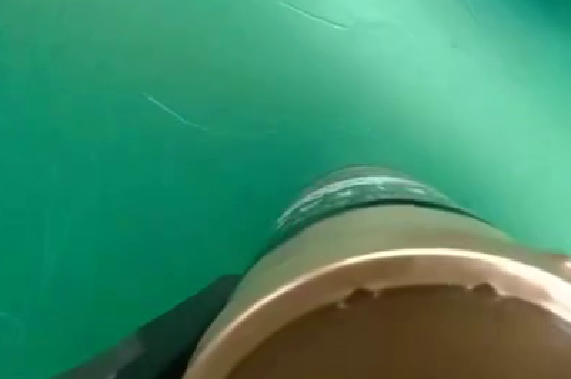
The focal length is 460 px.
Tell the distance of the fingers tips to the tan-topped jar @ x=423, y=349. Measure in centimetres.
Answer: approximately 5.2 centimetres
